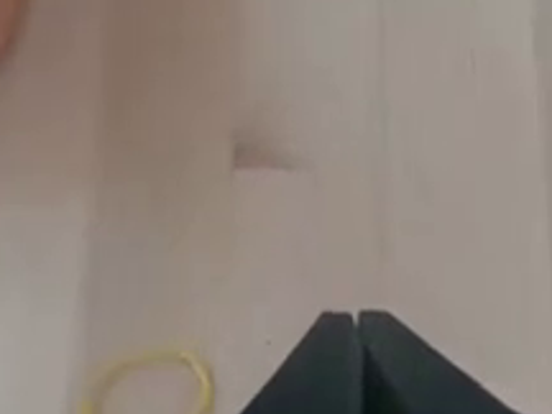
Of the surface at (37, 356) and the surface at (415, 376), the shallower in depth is the surface at (415, 376).
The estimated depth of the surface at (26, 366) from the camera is 10 inches.
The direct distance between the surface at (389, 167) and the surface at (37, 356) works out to 5 inches.
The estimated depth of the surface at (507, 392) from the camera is 9 inches.
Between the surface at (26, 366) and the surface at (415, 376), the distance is 7 inches.
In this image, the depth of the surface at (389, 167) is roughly 10 inches.
